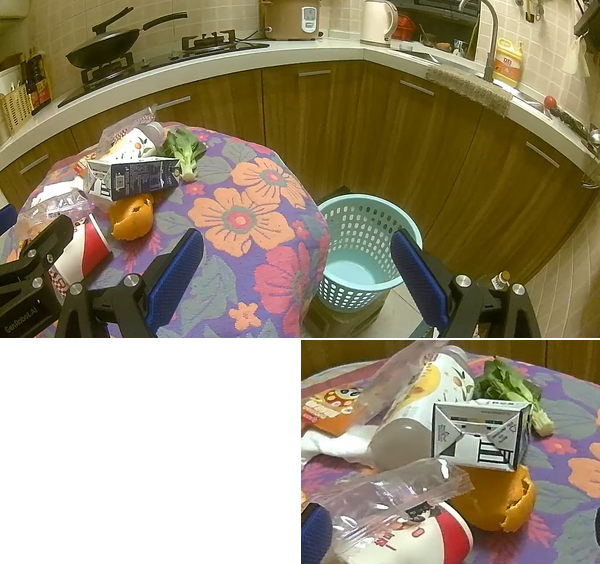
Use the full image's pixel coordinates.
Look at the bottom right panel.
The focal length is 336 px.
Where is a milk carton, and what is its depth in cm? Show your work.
Position in the image: (481, 434)
Edge pixels: (476, 468), (481, 401)
Size in the image = sqrt((481 - 476)^2 + (468 - 401)^2) = 67 px
Actual size ≈ 4.1 cm
Distance from the camera = focal length * actual size / size in the image = 336 * 4.1 / 67 = 20.6 cm
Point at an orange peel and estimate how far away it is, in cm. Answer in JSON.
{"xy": [498, 499], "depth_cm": 21.5}
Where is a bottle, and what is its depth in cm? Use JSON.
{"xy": [421, 401], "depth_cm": 26.4}
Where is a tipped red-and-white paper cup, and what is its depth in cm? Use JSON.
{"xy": [405, 559], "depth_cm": 16.7}
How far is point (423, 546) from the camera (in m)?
0.177
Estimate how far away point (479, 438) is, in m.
0.204
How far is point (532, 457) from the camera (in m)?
0.305
